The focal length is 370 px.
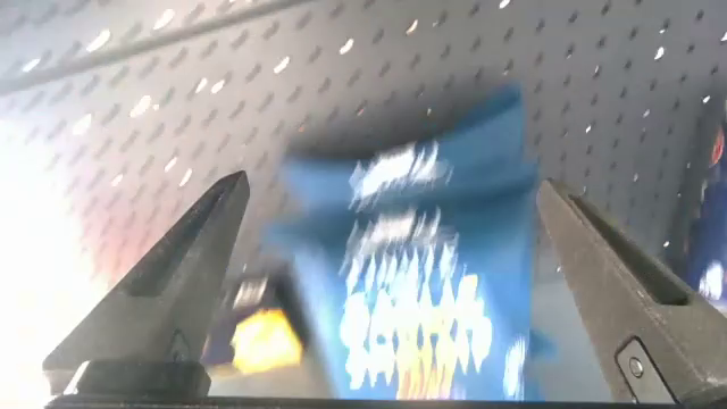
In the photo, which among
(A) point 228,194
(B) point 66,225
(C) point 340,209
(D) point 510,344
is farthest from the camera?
(B) point 66,225

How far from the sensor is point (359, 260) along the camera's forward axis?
0.250m

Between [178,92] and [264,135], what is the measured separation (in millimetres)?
73

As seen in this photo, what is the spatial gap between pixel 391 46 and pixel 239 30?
115 mm

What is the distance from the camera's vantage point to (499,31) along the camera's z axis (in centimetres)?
28.8

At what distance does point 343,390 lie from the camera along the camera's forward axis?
24.2cm

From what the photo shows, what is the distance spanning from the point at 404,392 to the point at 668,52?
0.343 metres

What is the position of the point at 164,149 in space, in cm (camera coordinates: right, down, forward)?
(-17.2, -5.3, 32.4)

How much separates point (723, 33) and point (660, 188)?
0.479 ft

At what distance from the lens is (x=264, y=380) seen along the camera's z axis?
432mm

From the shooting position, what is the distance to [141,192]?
1.140 feet

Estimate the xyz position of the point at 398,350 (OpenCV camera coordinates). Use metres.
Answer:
(0.023, 0.088, 0.232)

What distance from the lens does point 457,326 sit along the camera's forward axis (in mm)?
230

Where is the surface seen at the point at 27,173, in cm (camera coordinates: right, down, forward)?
(-30.1, -3.3, 33.3)

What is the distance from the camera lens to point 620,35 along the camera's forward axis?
296 millimetres

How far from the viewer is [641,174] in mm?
370

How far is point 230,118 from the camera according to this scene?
31.2cm

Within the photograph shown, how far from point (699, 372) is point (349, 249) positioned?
20.7 cm

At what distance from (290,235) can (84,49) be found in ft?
0.682

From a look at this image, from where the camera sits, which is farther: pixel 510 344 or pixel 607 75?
pixel 607 75

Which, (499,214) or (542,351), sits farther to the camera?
(542,351)

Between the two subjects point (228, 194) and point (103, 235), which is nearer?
point (228, 194)

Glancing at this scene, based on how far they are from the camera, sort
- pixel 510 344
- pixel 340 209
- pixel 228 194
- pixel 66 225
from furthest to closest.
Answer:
pixel 66 225 > pixel 340 209 > pixel 510 344 > pixel 228 194
